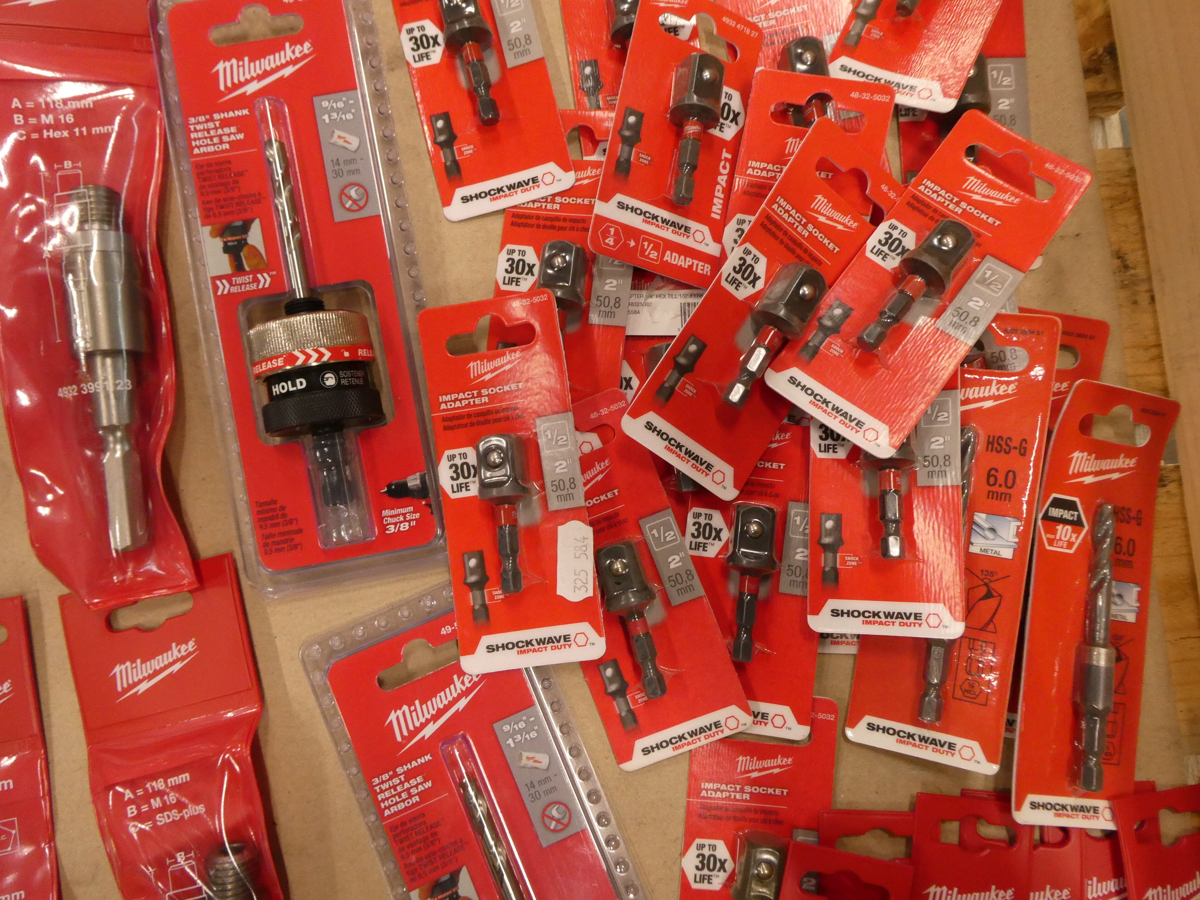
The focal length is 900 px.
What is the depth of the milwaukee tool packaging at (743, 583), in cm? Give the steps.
Endpoints: (780, 423), (794, 740)
Actual size ≈ 10.5 cm
Size in pixels = √((794 - 780)² + (740 - 423)²) = 317 px
Distance from the camera = focal length · actual size / size in pixels = 900 · 10.5 / 317 = 29.8 cm
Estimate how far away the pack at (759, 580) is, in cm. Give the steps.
Endpoints: (780, 424), (794, 740)
Actual size ≈ 10.4 cm
Size in pixels = √((794 - 780)² + (740 - 424)²) = 316 px
Distance from the camera = focal length · actual size / size in pixels = 900 · 10.4 / 316 = 29.6 cm
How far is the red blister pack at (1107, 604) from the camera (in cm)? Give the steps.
Endpoints: (1113, 385), (1059, 826)
Actual size ≈ 14.5 cm
Size in pixels = √((1113 - 1059)² + (826 - 385)²) = 444 px
Distance from the camera = focal length · actual size / size in pixels = 900 · 14.5 / 444 = 29.4 cm
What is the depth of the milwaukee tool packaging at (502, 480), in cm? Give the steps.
Endpoints: (491, 298), (537, 665)
Actual size ≈ 11.8 cm
Size in pixels = √((537 - 491)² + (665 - 298)²) = 370 px
Distance from the camera = focal length · actual size / size in pixels = 900 · 11.8 / 370 = 28.7 cm
